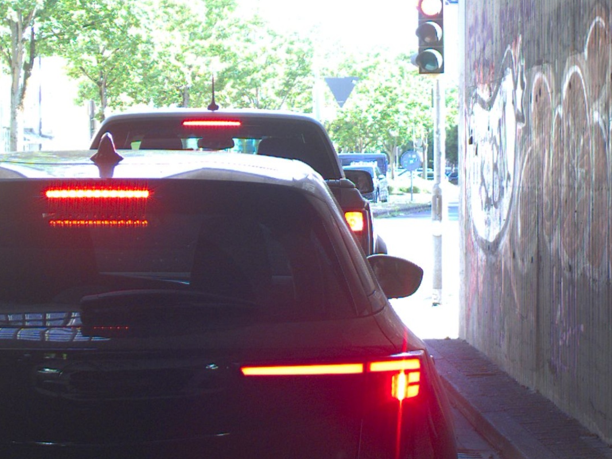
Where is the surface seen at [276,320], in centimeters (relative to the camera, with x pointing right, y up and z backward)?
(-7, -21, -457)

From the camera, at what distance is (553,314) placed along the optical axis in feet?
39.5

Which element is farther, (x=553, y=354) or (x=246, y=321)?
(x=553, y=354)

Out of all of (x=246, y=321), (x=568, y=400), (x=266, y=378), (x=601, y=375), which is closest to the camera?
(x=266, y=378)

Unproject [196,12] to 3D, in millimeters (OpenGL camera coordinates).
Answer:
(-3799, 7452, -67938)

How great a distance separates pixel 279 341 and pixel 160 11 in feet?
178

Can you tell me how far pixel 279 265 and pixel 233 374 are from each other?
39cm

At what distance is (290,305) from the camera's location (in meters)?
4.58

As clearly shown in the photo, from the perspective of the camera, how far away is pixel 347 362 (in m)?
4.44

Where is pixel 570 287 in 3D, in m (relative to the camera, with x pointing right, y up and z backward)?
(1.53, -0.33, -11.42)

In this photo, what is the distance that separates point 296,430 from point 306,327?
0.28 metres

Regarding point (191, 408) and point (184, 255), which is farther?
point (184, 255)

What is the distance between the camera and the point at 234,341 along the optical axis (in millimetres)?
4421

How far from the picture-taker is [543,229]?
1232cm

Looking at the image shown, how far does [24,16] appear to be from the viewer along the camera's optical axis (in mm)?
59884

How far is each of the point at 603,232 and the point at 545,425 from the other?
46.6 inches

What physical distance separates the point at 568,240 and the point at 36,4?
43.1 metres

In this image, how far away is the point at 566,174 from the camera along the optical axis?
37.6 ft

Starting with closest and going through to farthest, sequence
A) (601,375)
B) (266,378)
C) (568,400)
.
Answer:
(266,378) < (601,375) < (568,400)

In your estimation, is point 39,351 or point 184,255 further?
point 184,255

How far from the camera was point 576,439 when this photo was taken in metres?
10.3

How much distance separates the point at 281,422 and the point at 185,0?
62.6 metres

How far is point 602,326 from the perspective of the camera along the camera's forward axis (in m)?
10.4
